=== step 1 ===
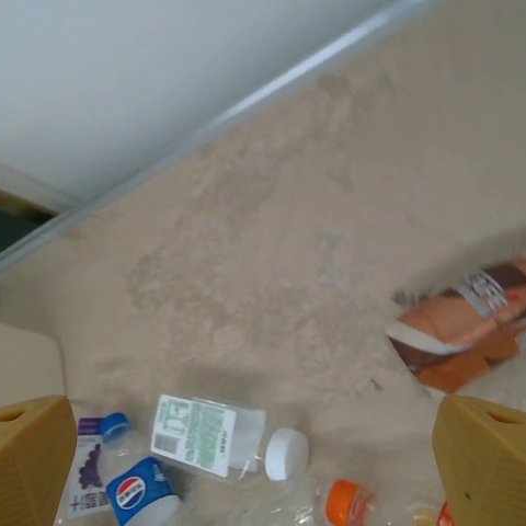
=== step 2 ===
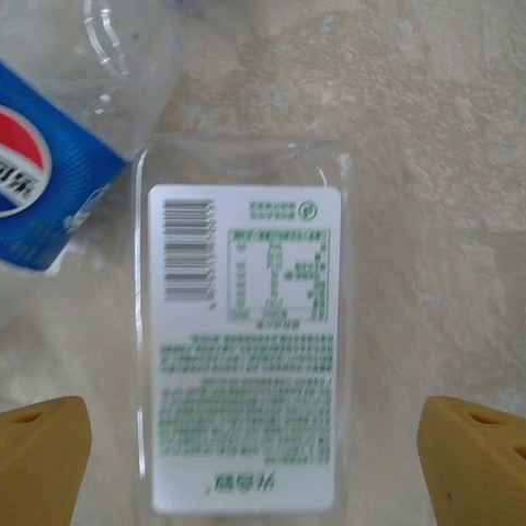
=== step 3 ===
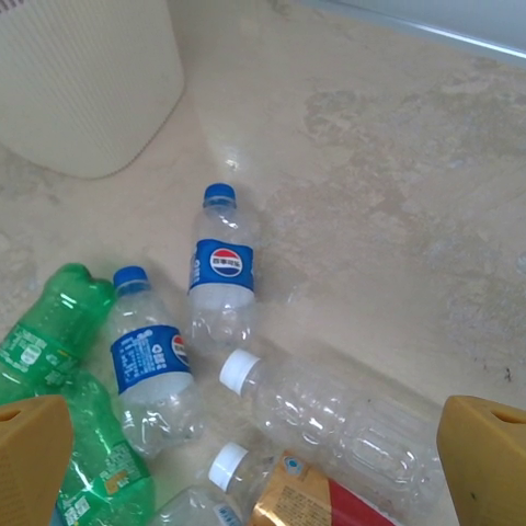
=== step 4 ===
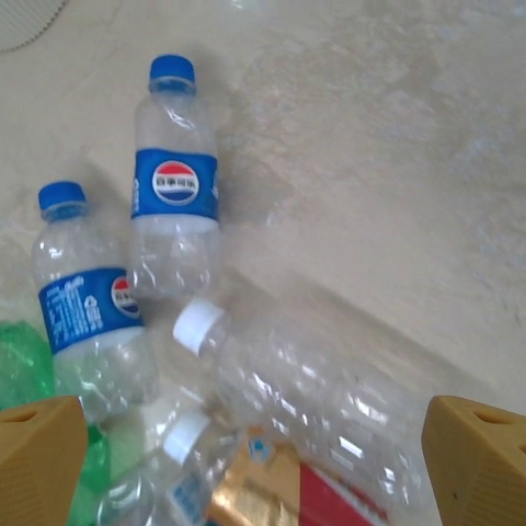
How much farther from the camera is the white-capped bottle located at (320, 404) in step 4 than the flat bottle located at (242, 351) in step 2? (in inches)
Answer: 4.0 inches
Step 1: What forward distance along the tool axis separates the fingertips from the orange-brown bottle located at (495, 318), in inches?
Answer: 5.7 inches
